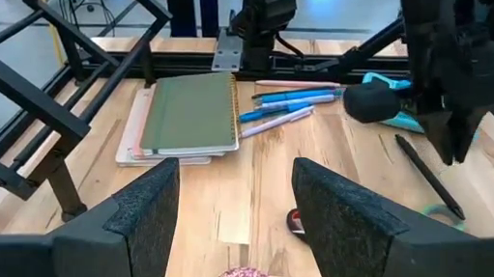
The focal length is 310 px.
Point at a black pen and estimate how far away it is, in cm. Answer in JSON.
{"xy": [411, 152], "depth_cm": 41.4}
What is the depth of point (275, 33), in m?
0.54
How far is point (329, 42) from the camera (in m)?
0.69
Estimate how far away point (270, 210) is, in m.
0.36
